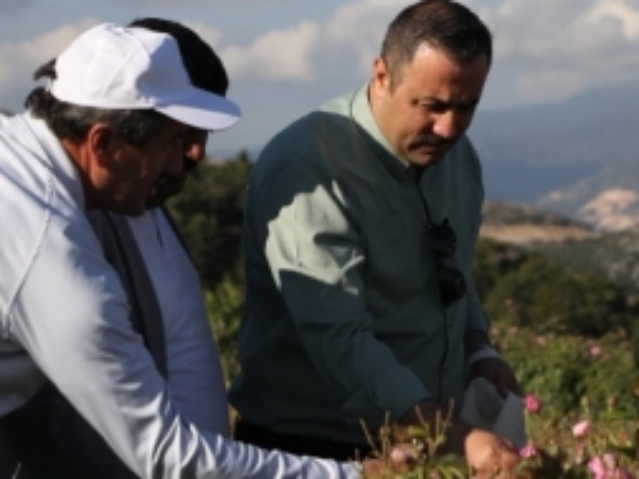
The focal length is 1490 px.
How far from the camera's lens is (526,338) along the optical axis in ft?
43.7

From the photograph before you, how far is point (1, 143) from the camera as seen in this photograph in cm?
327

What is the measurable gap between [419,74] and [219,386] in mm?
1041

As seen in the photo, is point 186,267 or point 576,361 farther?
point 576,361

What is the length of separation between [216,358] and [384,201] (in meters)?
0.66

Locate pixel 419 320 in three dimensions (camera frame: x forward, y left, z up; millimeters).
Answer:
(4430, -299, -241)

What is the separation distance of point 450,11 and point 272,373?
1197 mm

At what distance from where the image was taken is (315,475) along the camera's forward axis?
328cm

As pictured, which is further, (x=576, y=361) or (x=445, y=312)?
(x=576, y=361)

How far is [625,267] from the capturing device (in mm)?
61467

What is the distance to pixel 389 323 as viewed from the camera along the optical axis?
14.3ft

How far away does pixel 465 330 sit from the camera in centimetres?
470

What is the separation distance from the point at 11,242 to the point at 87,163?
0.33m

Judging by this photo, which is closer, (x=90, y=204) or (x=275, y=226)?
(x=90, y=204)

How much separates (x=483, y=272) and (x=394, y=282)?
73.8ft

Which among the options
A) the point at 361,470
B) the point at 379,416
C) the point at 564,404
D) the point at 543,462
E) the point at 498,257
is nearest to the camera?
the point at 543,462

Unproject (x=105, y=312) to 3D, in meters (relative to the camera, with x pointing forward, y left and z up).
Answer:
(3.06, 0.44, -0.15)

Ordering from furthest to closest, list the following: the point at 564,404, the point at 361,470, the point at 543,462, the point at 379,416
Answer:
the point at 564,404
the point at 379,416
the point at 361,470
the point at 543,462

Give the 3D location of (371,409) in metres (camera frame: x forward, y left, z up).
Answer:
(3.98, -0.14, -0.45)

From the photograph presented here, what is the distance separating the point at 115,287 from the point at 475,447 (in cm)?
83

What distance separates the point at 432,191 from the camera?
453cm

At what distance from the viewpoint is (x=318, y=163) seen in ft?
14.1

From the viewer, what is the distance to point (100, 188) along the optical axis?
11.0 ft
